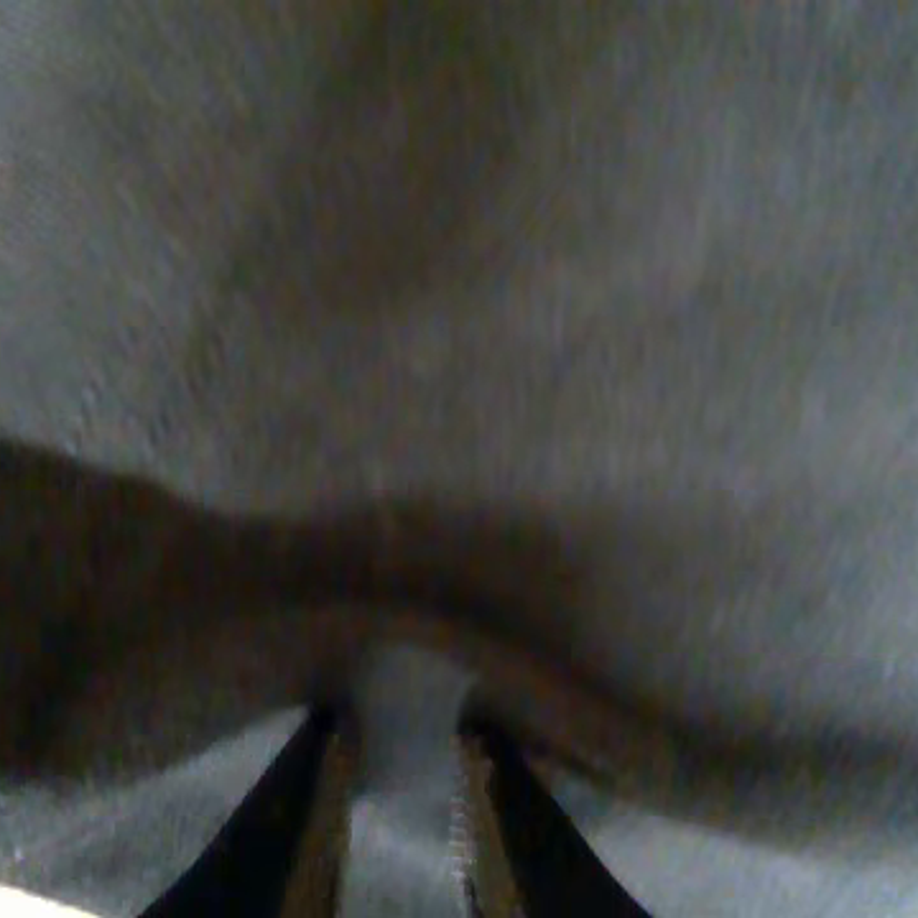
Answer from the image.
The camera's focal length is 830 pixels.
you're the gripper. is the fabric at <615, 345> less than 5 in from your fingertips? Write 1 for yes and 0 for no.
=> 1
